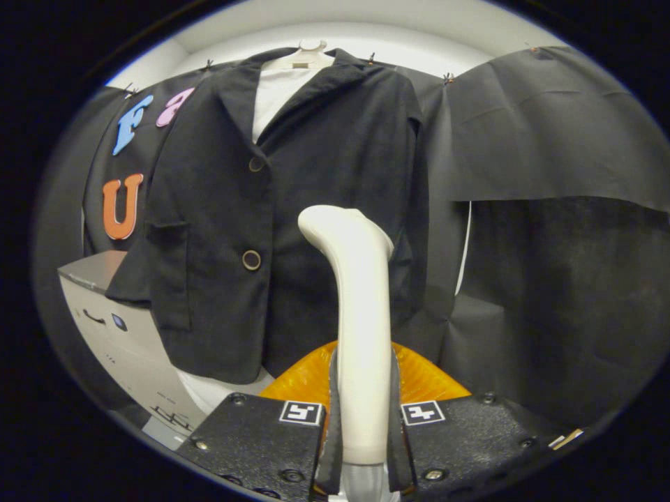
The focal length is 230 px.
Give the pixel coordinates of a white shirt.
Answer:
(274, 95)

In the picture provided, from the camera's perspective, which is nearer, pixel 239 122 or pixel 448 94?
pixel 239 122

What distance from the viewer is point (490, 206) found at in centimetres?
63.4

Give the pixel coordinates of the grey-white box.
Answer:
(116, 328)

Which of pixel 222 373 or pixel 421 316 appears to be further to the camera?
pixel 421 316

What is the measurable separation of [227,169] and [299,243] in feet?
0.443

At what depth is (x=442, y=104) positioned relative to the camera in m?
0.707

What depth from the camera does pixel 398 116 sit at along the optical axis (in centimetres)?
24.8

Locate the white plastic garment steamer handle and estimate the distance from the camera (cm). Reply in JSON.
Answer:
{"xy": [361, 328], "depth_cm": 10.8}

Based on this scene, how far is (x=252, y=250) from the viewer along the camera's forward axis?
0.230m

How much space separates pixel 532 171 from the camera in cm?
36.0

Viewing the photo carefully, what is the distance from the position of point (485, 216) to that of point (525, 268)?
10.69 inches

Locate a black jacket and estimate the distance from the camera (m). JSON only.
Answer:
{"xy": [277, 209], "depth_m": 0.236}

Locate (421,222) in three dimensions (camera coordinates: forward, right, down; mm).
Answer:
(306, 123, -49)

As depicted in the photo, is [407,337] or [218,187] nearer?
[218,187]

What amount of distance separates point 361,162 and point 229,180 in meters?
0.156

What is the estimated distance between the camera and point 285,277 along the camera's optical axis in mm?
238

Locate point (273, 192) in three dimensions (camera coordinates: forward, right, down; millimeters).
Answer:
(234, -69, -74)

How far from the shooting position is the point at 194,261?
0.224 meters

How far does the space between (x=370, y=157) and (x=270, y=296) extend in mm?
218

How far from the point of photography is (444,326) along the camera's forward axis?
0.760 metres
